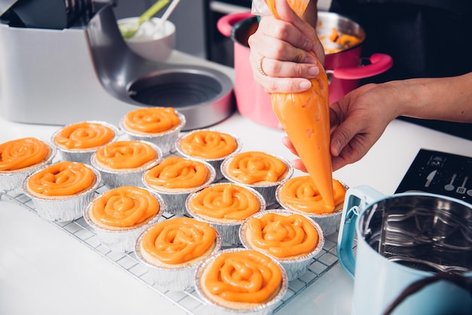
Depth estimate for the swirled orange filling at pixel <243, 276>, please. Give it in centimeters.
66.1 cm from the camera.

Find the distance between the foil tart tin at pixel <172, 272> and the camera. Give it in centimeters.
Depth: 67.8 cm.

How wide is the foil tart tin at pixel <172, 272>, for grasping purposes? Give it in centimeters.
Something like 6.8 cm.

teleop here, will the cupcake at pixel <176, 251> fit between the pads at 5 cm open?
no

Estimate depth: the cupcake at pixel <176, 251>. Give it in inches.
The cupcake at pixel <176, 251> sits about 27.5 in away.

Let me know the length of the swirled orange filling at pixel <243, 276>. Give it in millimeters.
around 63 mm

